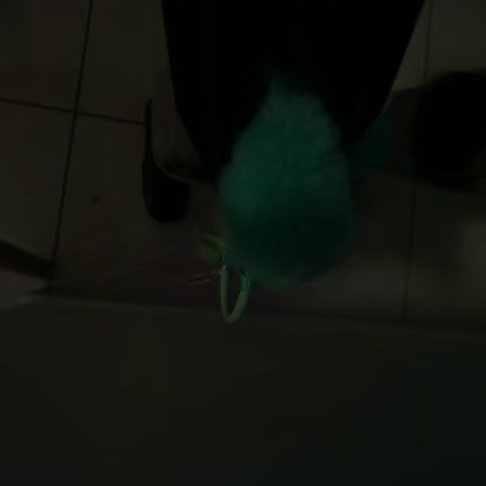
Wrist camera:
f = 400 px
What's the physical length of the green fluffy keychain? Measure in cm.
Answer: 4 cm
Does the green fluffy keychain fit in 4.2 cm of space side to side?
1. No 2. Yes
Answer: 2. Yes
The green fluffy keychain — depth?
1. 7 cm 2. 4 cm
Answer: 1. 7 cm
